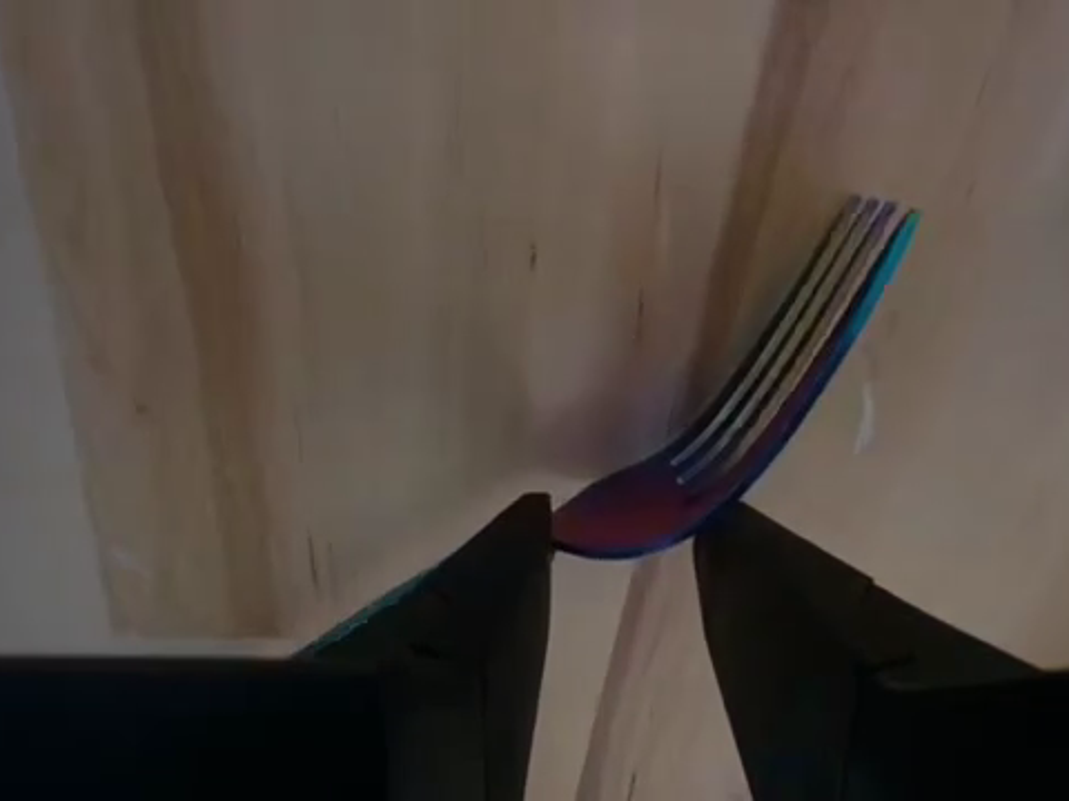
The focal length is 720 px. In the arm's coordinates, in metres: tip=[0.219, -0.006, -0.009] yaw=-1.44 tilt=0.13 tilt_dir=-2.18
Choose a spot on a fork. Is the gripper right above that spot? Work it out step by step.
Fork: pixel (640, 510)
Spot straight below the gripper: (635, 532)
Gap right in the picture ≈ 0.000 m
Gap up in the picture ≈ 0.006 m
Picture right, in the arm's axes = (cos(yaw), sin(yaw)) = (cos(-1.44), sin(-1.44)) = (0.130, -0.991)
Picture up, in the arm's axes = (-sin(yaw), cos(yaw)) = (0.991, 0.130)
Move = gap right × picture right + gap up × picture up = 0.000 × (0.130, -0.991) + 0.006 × (0.991, 0.130) = (0.006, 0.001) m
New position = tip + move = (0.219, -0.006) + (0.006, 0.001) = (0.225, -0.005) m
Length of the move = √(0.006² + 0.001²) = 0.006 m
Lined up (within 0.02 m)? 0.006 < 0.02, so yes
